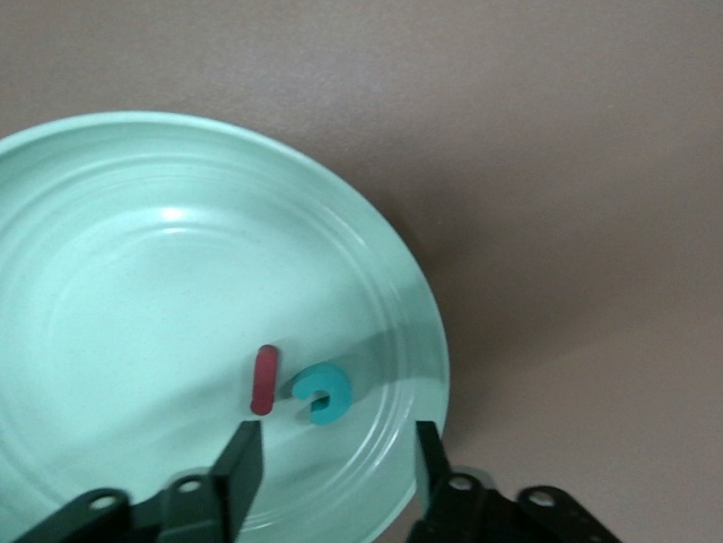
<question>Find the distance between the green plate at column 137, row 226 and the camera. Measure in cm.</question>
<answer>15.7</answer>
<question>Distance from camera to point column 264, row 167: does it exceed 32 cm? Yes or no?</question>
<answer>No.</answer>
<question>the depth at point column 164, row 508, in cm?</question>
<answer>10.4</answer>
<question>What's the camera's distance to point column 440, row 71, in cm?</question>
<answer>15.8</answer>
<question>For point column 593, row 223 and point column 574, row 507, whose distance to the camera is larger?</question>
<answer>point column 593, row 223</answer>
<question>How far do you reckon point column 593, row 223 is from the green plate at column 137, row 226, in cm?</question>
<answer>17.8</answer>
